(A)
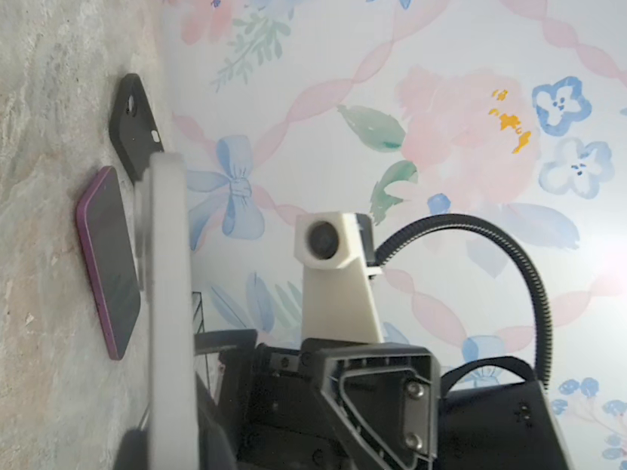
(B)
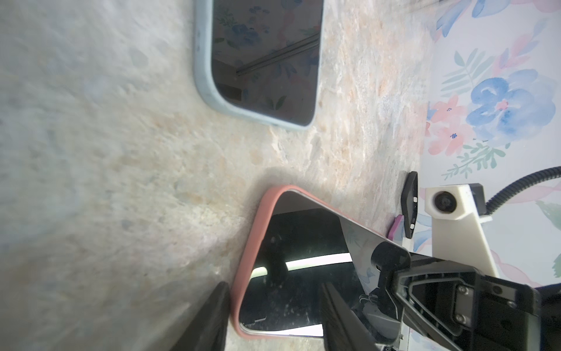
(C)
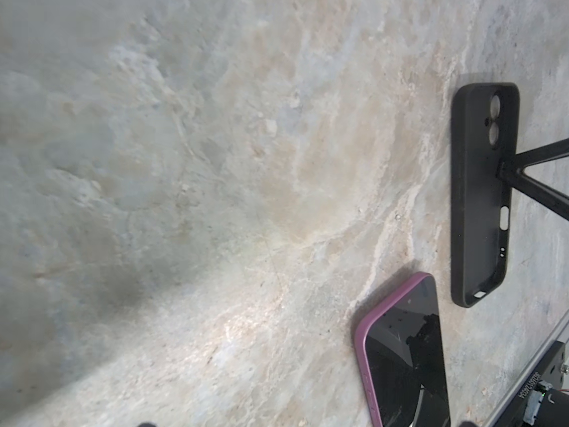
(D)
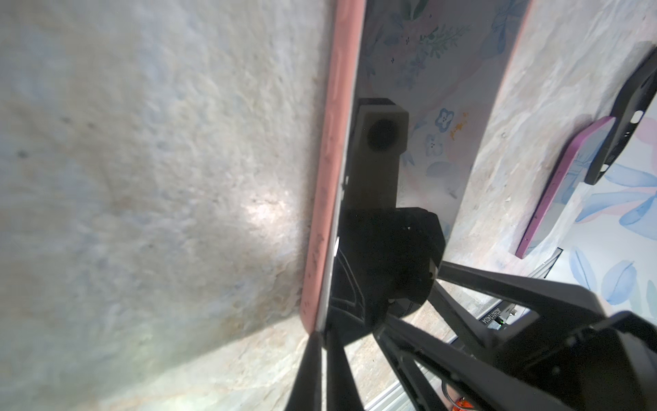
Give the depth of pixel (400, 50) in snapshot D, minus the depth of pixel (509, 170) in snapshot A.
-24.7 in
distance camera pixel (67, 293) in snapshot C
about 4.3 in
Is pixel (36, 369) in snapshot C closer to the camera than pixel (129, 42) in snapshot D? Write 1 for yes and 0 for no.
0
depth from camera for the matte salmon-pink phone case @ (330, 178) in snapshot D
about 2.9 in
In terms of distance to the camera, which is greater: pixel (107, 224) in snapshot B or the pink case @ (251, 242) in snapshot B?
the pink case @ (251, 242) in snapshot B
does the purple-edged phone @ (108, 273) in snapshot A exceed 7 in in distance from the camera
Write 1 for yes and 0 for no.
1
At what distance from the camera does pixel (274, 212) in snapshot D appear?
about 3.0 in
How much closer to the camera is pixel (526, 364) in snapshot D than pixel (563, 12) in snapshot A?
20.8 in
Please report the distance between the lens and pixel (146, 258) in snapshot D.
about 2.4 in
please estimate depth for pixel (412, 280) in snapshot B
about 6.2 in
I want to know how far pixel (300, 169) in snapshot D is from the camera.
about 2.9 in
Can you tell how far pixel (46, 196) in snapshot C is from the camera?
about 4.2 in
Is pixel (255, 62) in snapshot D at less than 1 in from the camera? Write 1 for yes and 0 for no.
0
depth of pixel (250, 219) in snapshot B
about 4.1 in
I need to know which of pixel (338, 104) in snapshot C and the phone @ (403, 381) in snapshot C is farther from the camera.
the phone @ (403, 381) in snapshot C
